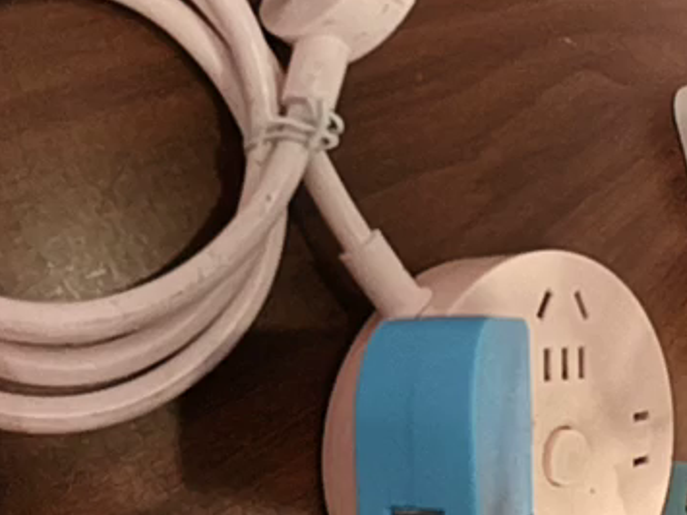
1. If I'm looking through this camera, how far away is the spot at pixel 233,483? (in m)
Around 0.133 m.
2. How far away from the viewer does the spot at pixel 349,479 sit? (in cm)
Around 14.3 cm.
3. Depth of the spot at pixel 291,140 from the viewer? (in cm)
Around 12.4 cm.
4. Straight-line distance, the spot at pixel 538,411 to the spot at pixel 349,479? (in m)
Around 0.046 m.
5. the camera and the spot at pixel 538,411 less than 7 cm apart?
No.
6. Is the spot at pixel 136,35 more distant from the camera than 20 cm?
No.
